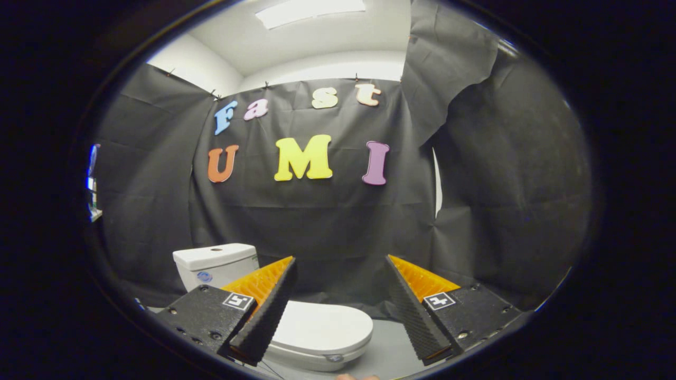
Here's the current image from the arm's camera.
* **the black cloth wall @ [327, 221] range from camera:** 900 mm
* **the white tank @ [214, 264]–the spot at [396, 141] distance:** 1069 mm
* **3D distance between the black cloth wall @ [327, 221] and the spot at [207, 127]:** 1277 mm
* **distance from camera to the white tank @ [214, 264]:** 370 mm
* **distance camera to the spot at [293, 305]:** 560 mm
